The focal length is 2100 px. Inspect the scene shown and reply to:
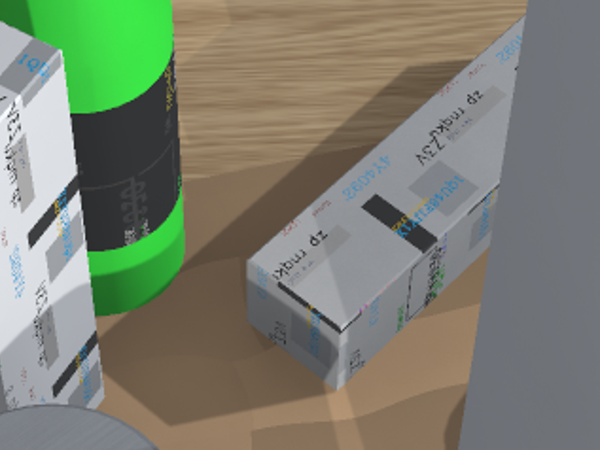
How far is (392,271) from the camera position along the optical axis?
714 mm

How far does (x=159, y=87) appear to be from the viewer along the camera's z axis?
26.33 inches

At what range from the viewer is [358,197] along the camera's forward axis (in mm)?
732

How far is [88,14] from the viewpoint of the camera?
2.060ft

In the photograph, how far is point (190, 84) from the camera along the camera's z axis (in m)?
0.815

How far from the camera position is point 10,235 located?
0.600 metres

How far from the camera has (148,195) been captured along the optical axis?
704 mm

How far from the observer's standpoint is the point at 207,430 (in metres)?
0.722

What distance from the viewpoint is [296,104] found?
809 millimetres
